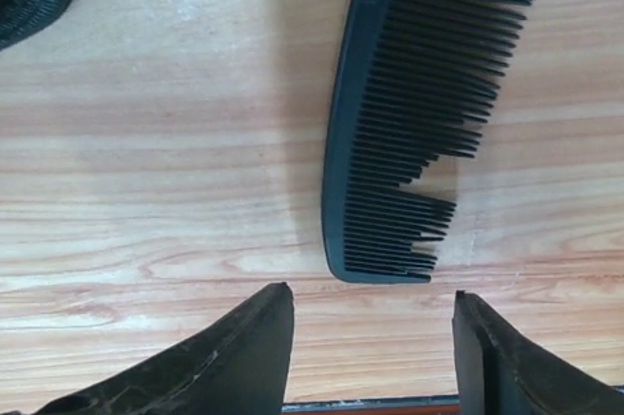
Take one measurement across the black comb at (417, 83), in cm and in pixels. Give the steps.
Actual size ≈ 3.7 cm
Opposite edges: (340, 55), (491, 111)
Size in the image = sqrt((491 - 340)^2 + (111 - 55)^2) = 161 px
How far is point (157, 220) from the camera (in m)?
0.154
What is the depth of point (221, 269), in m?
0.167
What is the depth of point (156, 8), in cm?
11.6
